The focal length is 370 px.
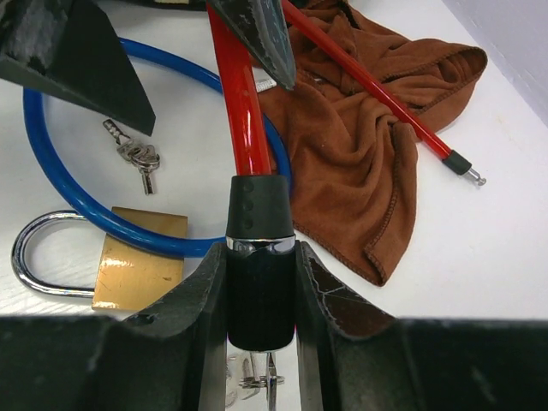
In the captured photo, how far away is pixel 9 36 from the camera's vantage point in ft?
0.49

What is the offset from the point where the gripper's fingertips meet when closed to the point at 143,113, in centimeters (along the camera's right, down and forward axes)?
(-6.9, -6.9, 5.6)

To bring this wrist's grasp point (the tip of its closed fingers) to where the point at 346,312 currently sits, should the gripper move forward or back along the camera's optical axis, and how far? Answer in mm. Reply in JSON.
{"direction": "back", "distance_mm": 71}

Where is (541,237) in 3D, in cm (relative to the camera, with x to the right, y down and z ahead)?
(29.1, 3.5, 40.4)

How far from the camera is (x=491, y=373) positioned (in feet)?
0.10

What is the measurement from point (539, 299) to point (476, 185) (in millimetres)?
127

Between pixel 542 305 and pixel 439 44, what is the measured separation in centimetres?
29.3

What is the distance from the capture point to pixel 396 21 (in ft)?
1.63

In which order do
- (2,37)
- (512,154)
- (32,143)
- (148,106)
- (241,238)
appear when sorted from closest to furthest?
(241,238) → (2,37) → (148,106) → (32,143) → (512,154)

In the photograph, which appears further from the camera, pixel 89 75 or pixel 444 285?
pixel 444 285

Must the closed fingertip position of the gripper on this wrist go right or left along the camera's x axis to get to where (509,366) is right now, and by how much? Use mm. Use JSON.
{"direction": "right", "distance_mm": 24}

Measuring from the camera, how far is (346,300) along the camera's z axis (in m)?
0.09

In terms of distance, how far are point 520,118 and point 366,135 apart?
29.9cm

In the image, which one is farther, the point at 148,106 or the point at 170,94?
the point at 170,94

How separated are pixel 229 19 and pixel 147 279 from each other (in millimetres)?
160

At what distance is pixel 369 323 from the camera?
70 mm

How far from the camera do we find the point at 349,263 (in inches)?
11.59

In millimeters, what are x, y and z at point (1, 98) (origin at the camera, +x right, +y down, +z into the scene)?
(-195, -76, 259)

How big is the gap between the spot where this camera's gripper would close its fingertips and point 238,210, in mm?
32

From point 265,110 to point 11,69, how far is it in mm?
209

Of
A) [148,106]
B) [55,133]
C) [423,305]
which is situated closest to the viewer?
[148,106]

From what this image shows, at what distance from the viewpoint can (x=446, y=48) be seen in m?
0.41

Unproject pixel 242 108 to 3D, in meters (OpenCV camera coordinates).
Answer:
(-0.011, -0.034, 0.129)

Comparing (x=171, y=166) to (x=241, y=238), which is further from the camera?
(x=171, y=166)

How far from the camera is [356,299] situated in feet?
0.29

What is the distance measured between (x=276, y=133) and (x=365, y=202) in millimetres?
95

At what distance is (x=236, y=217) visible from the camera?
12.2cm
